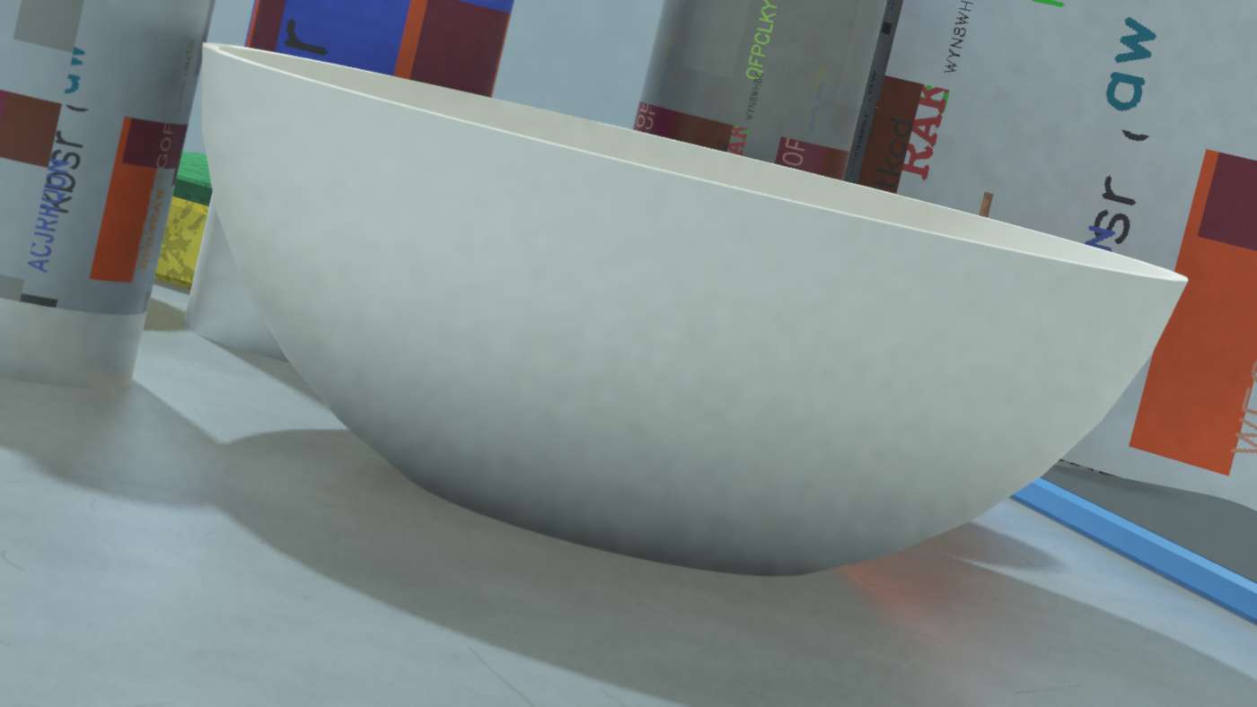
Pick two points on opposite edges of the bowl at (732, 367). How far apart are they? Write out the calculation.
True span: about 15.7 cm
Edges: (230, 248), (1071, 448)
Span in pixels = sqrt((1071 - 230)^2 + (448 - 248)^2) = 864 px
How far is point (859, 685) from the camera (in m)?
0.43
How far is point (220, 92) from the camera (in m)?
0.48
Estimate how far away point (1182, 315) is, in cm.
78.7
